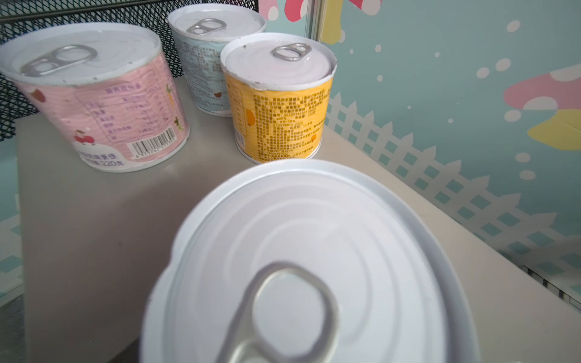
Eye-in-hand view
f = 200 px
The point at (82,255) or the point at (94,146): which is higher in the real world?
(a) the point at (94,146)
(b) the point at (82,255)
a
